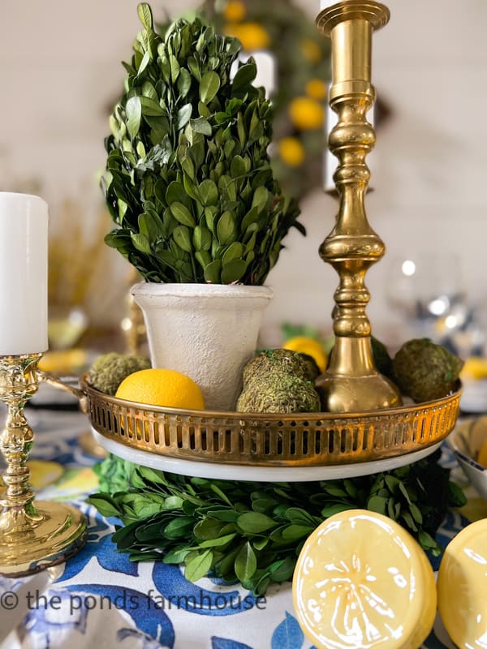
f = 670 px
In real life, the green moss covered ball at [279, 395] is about 0.063 m long.
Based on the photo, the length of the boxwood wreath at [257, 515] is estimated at 0.292 m.
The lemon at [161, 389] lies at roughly 0.545 m from the camera.
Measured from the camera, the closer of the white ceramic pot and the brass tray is the brass tray.
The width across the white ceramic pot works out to 0.119 m.
